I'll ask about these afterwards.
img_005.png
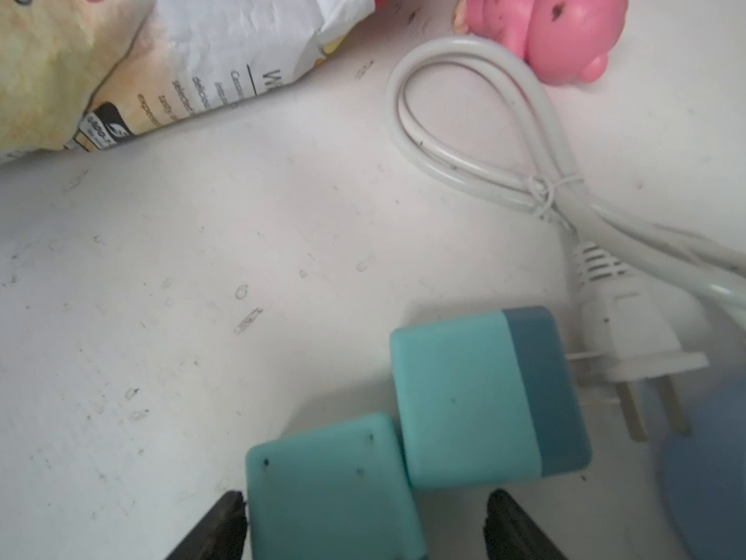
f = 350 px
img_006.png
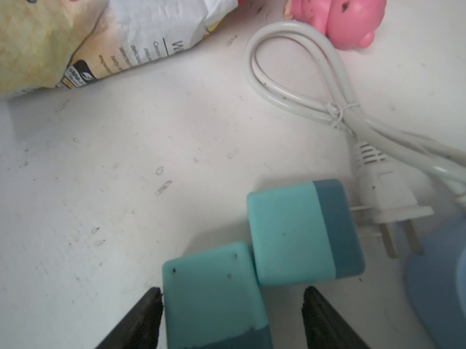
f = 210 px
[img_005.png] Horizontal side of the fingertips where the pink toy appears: right
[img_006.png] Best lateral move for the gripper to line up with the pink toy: right.
